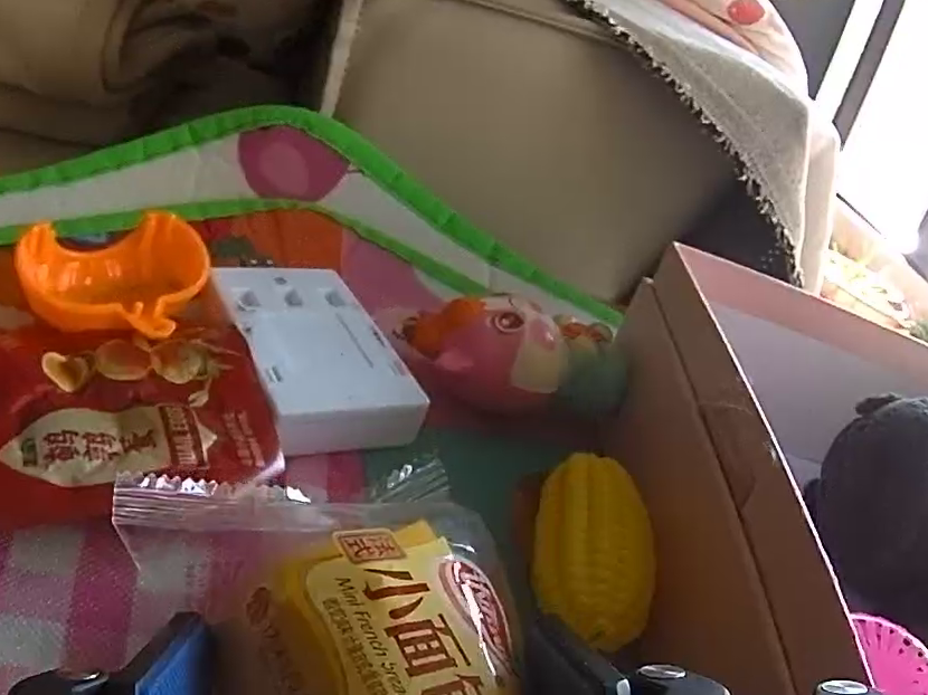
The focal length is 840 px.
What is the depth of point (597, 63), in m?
0.326
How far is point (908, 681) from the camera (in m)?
0.165
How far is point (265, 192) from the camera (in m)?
0.347
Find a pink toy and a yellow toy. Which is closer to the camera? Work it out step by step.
Pink toy: pixel (899, 666), depth ≈ 16.8 cm
Yellow toy: pixel (595, 535), depth ≈ 20.2 cm
Comparison: 16.8 < 20.2
Answer: pink toy
